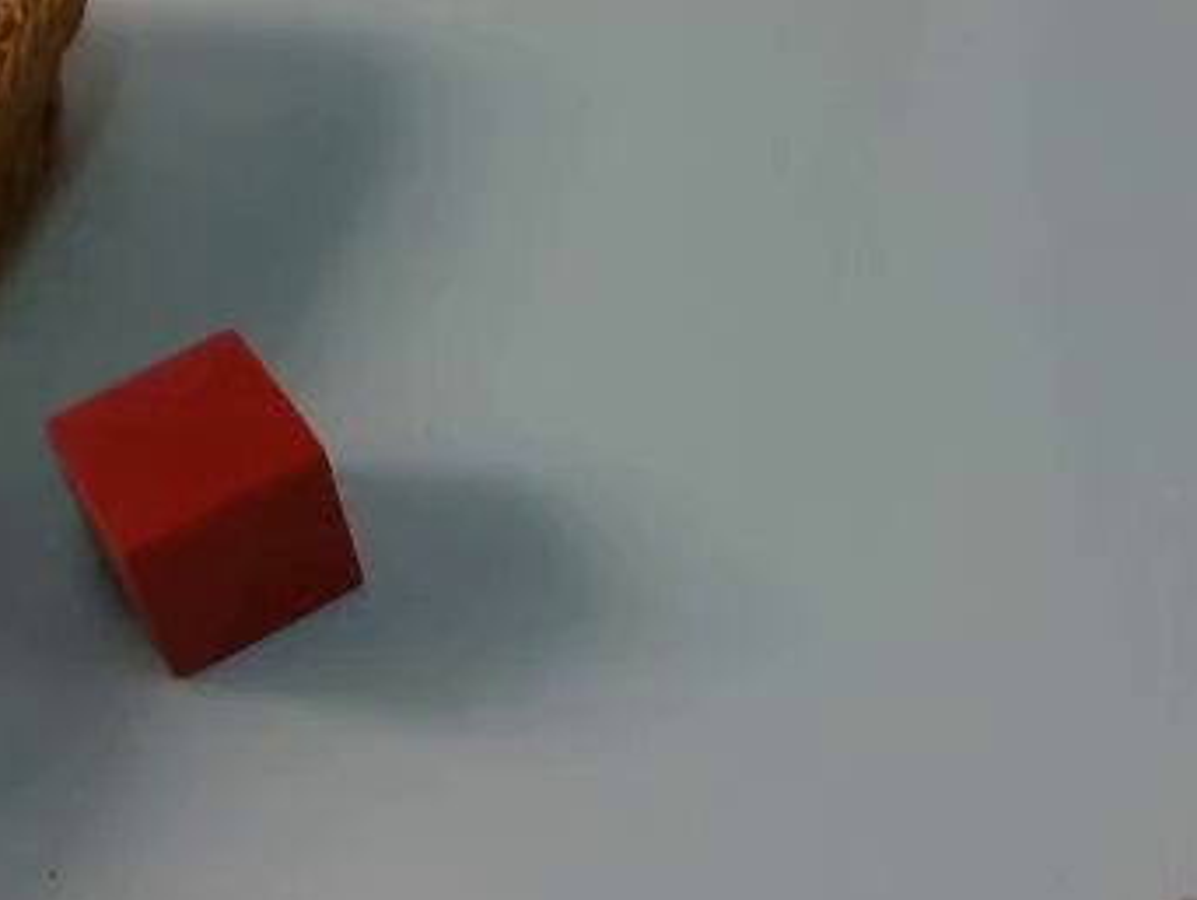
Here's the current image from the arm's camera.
- Is the cube @ (201, 485) closer to the image's left edge than to its right edge?
= yes
- To find the cube @ (201, 485) in a copy of this photo flipped top-to-bottom, should you look on the right or left?
= left
